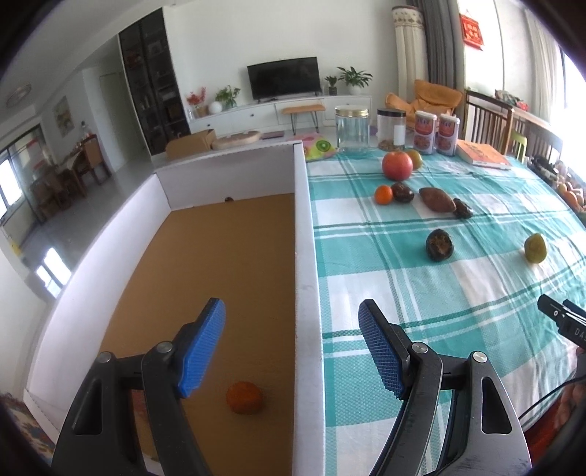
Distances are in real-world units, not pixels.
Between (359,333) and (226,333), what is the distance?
14.1cm

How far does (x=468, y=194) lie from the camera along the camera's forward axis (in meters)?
0.365

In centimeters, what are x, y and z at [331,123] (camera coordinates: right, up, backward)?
(50.7, 146.2, -249.3)

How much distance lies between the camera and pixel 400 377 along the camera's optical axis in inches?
2.40

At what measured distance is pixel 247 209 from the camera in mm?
396

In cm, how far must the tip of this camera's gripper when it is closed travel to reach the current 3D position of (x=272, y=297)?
12.9

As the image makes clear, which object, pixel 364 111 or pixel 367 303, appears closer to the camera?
pixel 367 303

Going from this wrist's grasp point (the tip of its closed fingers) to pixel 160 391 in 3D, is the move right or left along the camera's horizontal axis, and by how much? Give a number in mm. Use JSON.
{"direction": "left", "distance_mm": 39}

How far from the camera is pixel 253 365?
0.640ft

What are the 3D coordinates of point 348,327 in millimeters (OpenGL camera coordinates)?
(61, -89, -219)

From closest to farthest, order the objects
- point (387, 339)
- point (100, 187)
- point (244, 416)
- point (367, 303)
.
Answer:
point (387, 339) → point (367, 303) → point (244, 416) → point (100, 187)

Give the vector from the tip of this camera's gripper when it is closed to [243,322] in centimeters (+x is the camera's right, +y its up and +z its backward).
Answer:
(-5.1, -5.3, -10.3)

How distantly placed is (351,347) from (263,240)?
0.638 ft

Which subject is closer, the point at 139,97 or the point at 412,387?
the point at 412,387

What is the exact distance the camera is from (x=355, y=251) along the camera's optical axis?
0.975 ft

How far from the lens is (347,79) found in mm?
2156

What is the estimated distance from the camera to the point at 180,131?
8.443 feet

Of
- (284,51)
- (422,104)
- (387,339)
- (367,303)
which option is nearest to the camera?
(387,339)

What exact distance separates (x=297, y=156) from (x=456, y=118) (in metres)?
0.537

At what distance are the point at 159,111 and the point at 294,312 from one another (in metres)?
3.346

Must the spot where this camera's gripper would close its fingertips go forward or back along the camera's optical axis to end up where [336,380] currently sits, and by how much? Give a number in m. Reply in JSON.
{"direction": "forward", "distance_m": 0.050}

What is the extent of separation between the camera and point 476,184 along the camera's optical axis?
392mm

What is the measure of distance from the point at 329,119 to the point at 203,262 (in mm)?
2703

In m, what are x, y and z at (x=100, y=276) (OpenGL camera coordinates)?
(-0.269, -0.049, -0.234)

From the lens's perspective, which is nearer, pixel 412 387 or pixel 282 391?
pixel 412 387

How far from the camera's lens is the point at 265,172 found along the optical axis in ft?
1.283

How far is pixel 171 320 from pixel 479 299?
386 millimetres
